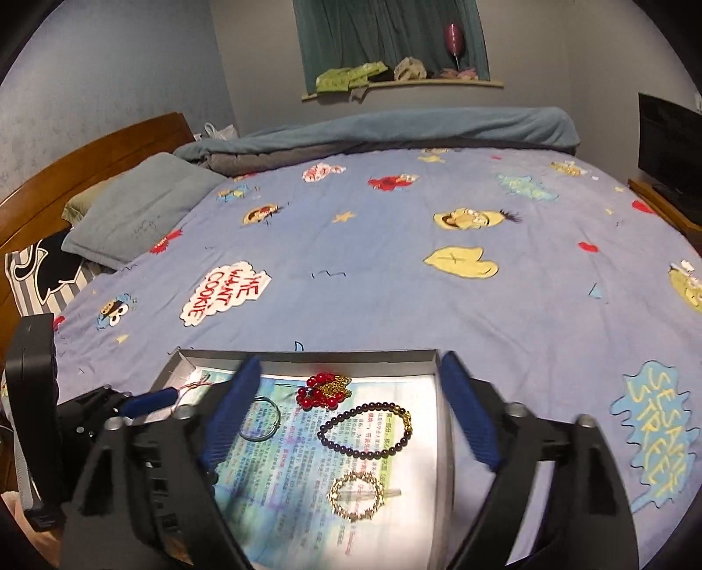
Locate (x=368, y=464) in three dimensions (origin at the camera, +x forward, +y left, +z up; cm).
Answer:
(17.0, -1.6, -13.1)

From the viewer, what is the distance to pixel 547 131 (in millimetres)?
689

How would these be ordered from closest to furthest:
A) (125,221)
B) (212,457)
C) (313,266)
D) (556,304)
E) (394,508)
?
(212,457), (394,508), (556,304), (313,266), (125,221)

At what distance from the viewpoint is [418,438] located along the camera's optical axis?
0.176 meters

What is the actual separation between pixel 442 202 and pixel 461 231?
13.0 centimetres

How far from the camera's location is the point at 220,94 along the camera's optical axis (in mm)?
1660

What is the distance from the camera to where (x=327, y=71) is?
1.712m

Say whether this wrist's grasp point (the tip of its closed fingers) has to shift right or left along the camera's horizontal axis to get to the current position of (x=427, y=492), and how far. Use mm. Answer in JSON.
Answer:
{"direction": "right", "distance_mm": 54}

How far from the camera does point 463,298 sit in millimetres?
284

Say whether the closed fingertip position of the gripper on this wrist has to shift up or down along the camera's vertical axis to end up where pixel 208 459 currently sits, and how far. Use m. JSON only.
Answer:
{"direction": "down", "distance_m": 0.017}

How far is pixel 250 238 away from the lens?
545 millimetres

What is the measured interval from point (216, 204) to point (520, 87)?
2.274m

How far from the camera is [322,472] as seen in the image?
171 millimetres

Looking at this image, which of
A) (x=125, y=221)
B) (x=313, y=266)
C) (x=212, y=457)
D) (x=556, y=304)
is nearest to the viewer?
(x=212, y=457)

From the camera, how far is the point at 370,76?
5.197ft

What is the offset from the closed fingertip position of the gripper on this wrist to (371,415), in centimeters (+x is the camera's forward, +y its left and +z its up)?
(7.4, -1.8, -6.7)

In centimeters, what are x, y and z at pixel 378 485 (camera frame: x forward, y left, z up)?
(15.4, -2.2, -14.1)

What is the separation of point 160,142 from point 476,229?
1693 mm

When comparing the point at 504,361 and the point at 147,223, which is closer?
the point at 504,361

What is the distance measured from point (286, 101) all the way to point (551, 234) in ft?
7.349

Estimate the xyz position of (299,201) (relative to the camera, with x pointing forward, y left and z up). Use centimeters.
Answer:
(65.5, 12.2, 21.8)

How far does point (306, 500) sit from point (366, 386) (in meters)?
0.113

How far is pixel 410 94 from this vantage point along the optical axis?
1.650 meters

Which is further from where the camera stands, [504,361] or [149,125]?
[149,125]

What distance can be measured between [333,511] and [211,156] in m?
1.382

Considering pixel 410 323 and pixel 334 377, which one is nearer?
pixel 334 377

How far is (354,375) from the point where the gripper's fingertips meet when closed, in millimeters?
112
